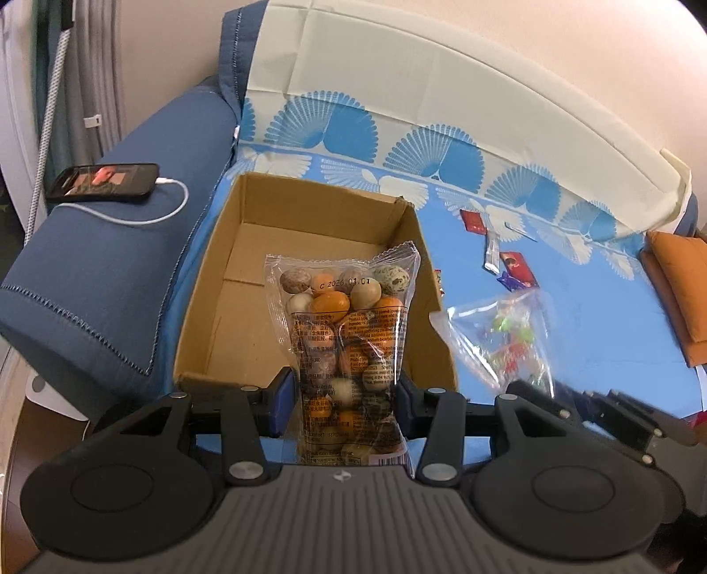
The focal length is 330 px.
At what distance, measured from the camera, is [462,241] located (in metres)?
0.697

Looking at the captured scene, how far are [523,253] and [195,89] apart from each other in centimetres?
89.7

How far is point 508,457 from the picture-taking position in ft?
0.198

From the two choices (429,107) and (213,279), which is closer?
(213,279)

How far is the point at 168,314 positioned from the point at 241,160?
0.447m

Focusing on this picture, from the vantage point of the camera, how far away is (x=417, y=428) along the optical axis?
9.8 centimetres

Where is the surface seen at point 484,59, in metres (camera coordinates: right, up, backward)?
(0.331, 0.565, -0.590)

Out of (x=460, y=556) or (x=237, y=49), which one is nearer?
(x=460, y=556)

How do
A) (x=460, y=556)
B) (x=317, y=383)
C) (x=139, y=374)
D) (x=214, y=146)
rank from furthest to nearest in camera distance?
(x=214, y=146) > (x=139, y=374) > (x=317, y=383) > (x=460, y=556)

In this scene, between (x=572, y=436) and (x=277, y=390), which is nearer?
(x=572, y=436)

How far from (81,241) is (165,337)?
0.172m

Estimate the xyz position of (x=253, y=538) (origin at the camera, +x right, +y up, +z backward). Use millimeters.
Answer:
(-15, -39, -41)

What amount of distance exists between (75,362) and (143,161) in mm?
316

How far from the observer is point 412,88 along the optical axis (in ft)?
2.116

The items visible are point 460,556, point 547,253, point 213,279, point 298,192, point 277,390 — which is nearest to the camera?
point 460,556

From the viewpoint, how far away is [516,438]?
0.068 metres

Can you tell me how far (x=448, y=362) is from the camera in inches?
13.42

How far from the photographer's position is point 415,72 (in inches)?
24.35

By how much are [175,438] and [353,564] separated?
5.2cm

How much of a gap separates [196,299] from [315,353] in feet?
0.757

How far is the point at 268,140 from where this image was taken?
698mm

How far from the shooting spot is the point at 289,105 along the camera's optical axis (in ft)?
2.150

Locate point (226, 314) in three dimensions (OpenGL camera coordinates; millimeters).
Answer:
(-159, -27, -415)
